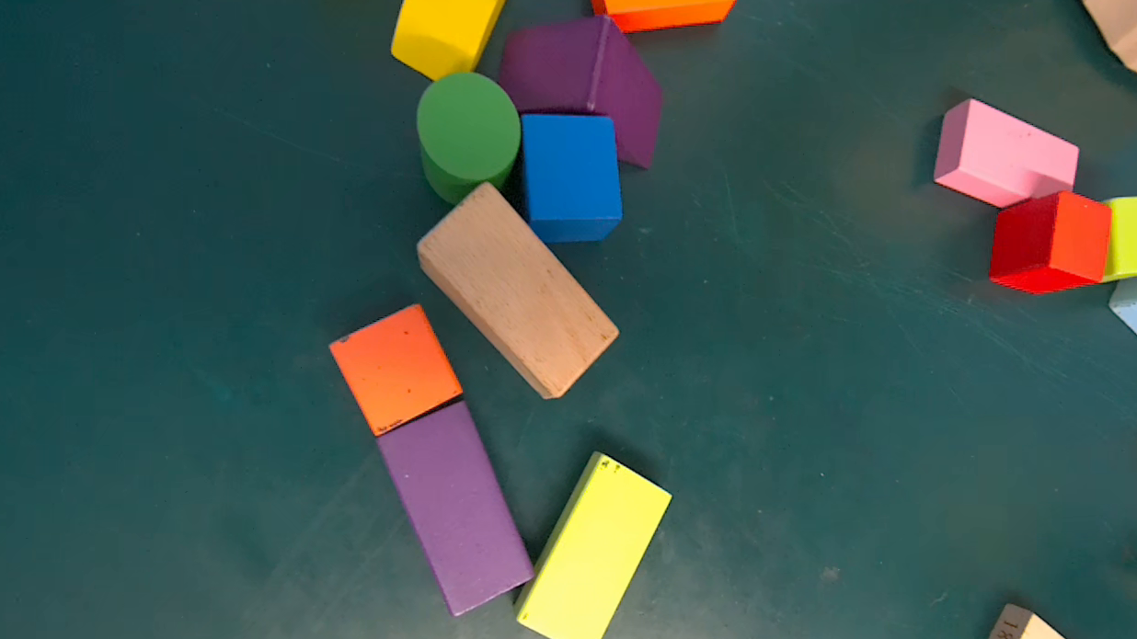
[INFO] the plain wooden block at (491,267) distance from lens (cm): 19
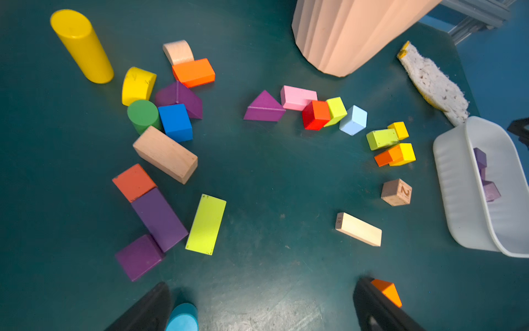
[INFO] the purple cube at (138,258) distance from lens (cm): 17
